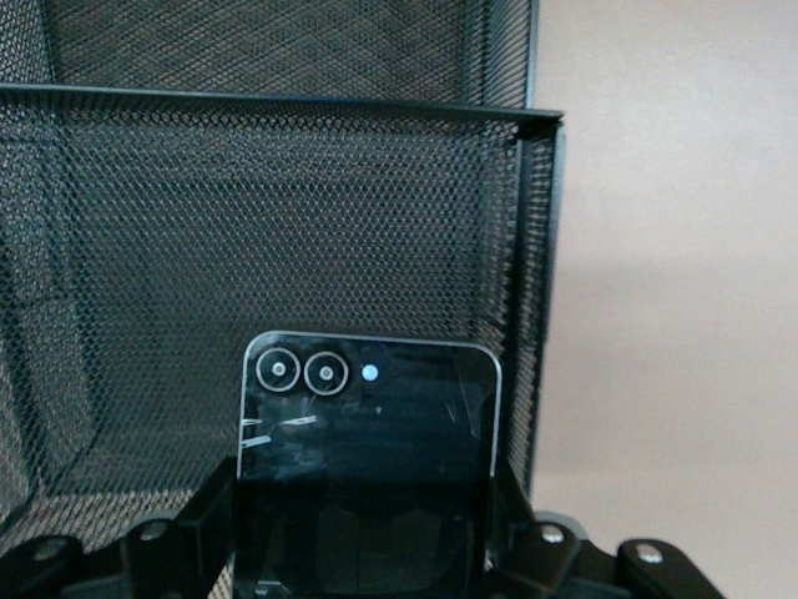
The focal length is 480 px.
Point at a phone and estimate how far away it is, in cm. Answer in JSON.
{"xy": [367, 437], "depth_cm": 14.2}
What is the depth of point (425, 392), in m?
0.14
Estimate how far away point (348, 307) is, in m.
0.32
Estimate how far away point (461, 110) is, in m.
0.16
